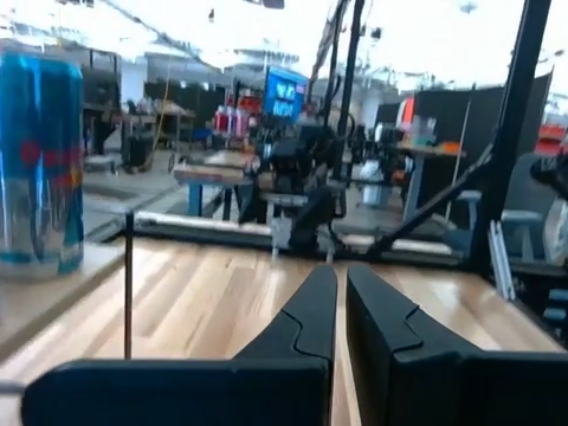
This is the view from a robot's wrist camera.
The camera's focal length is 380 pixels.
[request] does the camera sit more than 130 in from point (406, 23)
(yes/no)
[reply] Yes
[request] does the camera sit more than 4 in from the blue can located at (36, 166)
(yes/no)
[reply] Yes
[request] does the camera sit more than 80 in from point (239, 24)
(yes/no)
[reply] Yes
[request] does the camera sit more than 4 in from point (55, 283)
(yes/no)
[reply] Yes
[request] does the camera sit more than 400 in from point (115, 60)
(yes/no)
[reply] No
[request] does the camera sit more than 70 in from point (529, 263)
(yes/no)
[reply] No
